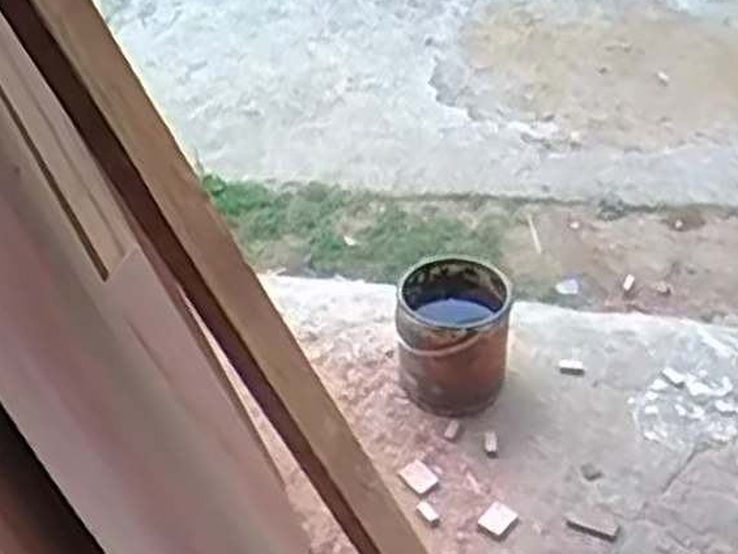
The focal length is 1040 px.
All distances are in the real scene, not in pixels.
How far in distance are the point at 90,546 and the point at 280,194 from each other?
1.415 meters

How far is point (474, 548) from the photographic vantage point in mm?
1456

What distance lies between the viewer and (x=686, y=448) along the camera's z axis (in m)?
1.579

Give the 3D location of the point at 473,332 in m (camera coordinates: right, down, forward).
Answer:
(0.157, 0.083, 1.565)

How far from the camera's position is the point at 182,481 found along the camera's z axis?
1.131 metres

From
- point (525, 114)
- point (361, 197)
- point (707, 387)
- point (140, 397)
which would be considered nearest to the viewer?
point (140, 397)

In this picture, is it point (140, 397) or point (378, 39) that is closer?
point (140, 397)

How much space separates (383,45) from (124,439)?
200.9 cm

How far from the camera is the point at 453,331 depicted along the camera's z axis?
1.565 m

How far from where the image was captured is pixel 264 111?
8.443 ft

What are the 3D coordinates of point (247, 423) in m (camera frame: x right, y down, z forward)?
(-0.157, 0.190, 1.344)

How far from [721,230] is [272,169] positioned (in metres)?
0.975

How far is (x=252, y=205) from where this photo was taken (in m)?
2.243

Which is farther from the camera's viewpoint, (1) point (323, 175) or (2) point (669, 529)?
(1) point (323, 175)

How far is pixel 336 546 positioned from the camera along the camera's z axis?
146.7cm

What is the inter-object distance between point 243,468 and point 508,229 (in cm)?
102.2

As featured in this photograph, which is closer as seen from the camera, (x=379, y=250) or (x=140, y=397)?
(x=140, y=397)

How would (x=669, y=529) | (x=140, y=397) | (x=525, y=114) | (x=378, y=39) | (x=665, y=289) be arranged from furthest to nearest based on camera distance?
(x=378, y=39), (x=525, y=114), (x=665, y=289), (x=669, y=529), (x=140, y=397)

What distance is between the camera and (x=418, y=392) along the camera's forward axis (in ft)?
5.439

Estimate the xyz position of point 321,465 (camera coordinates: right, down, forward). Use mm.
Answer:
(-52, 208, 1146)

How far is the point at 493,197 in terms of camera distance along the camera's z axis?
2243 mm

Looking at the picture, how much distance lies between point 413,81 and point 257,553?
166.3 cm

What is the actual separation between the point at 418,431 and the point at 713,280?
76.0 centimetres
